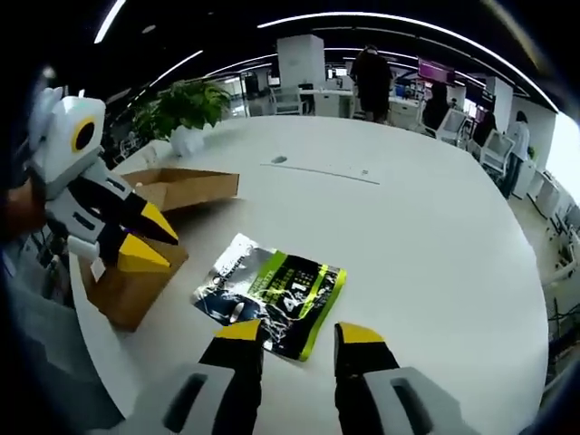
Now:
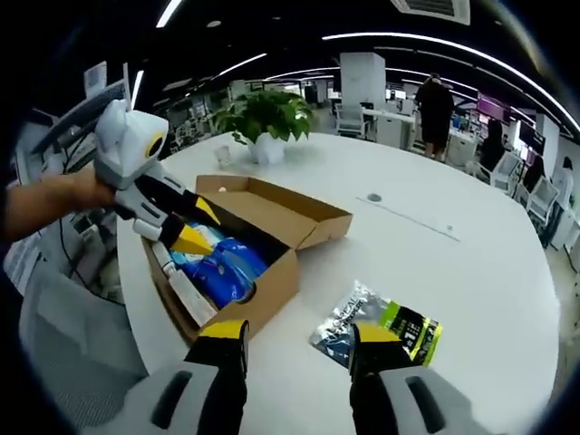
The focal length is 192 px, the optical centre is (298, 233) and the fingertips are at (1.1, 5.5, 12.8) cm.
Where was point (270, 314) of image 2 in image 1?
[162, 285]
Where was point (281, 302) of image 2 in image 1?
[172, 272]
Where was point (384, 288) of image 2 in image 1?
[271, 239]
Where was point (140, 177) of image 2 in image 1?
[73, 181]
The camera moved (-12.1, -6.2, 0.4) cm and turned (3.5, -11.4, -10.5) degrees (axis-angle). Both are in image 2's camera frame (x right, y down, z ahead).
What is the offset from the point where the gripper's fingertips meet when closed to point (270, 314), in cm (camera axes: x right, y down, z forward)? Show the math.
Match in image 1: (162, 285)
Lens distortion: too large to triangulate
Depth by eye ≈ 23.8 cm
Right of the camera ≈ -3.7 cm
Down from the camera ≈ 10.8 cm
From the fingertips = (right, down, depth) - fingertips = (-3.7, 10.8, 23.8) - (1.1, 5.5, 12.8) = (-4.8, 5.3, 11.0) cm
Is that point where the fingertips would close? no
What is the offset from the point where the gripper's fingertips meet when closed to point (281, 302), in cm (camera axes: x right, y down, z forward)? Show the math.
Match in image 1: (172, 272)
Lens distortion: too large to triangulate
Depth by eye ≈ 24.8 cm
Right of the camera ≈ -2.3 cm
Down from the camera ≈ 9.4 cm
From the fingertips = (right, down, depth) - fingertips = (-2.3, 9.4, 24.8) - (1.1, 5.5, 12.8) = (-3.4, 3.9, 12.0) cm
Is that point where the fingertips would close? no
